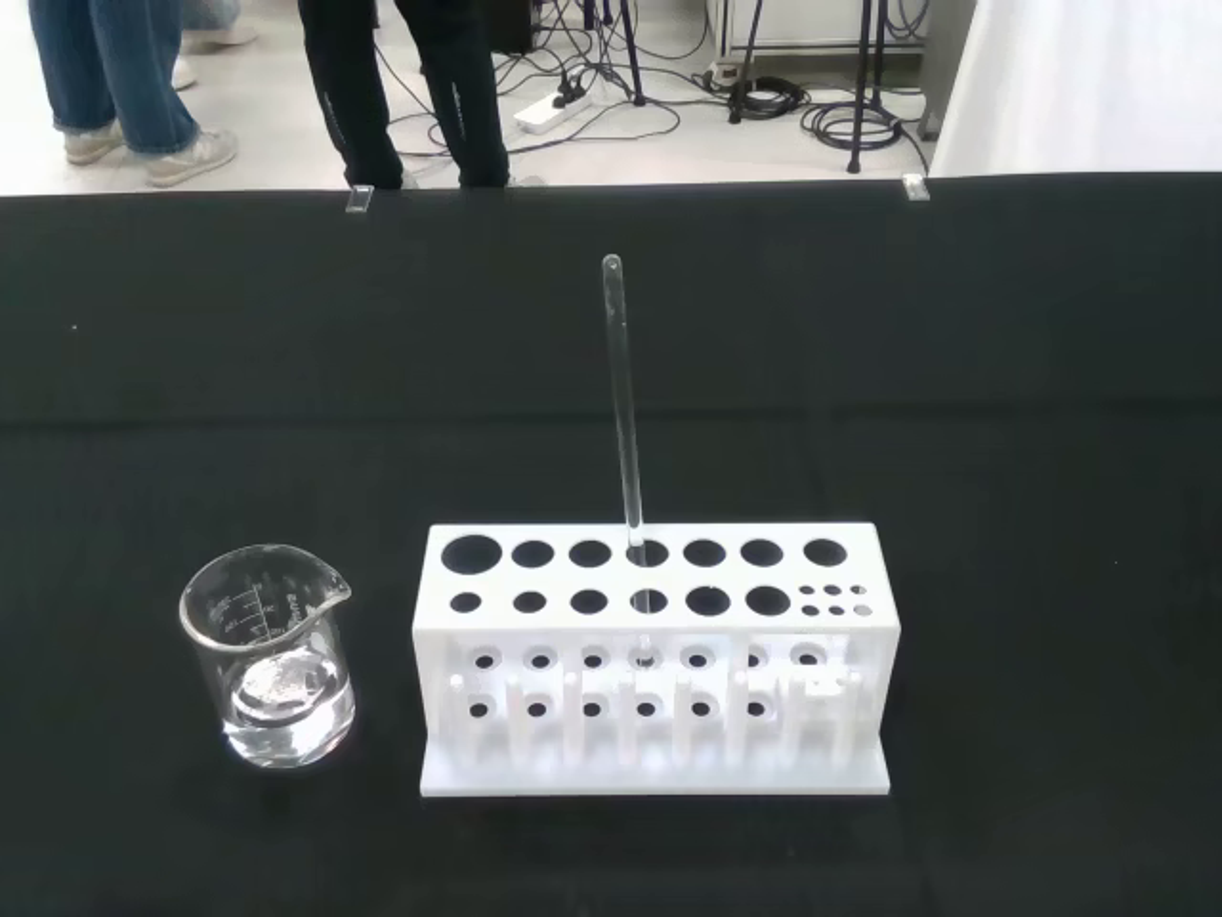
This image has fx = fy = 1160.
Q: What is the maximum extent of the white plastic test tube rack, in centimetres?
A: approximately 22.5 cm
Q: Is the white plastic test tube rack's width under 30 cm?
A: yes
